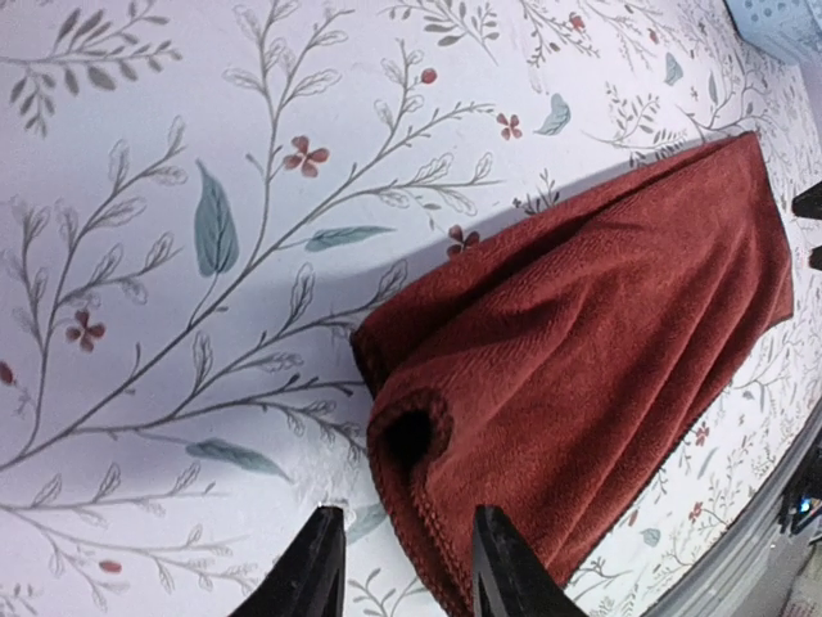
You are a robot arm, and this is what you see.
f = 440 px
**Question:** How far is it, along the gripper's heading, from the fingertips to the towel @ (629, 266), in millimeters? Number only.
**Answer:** 99

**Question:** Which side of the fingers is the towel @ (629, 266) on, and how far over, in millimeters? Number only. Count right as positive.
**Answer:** 95

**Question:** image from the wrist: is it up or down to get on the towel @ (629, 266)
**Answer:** up

